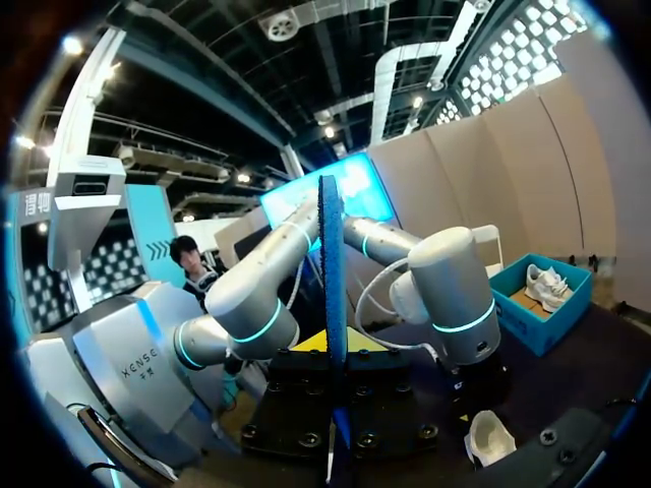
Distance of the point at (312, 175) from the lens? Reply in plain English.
Maybe 180 centimeters.
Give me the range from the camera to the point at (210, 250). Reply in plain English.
252 centimeters.
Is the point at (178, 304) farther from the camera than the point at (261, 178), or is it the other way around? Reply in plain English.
The point at (261, 178) is deeper.
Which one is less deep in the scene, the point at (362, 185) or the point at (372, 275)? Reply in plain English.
Going with the point at (362, 185).
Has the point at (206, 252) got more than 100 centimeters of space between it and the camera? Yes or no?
yes
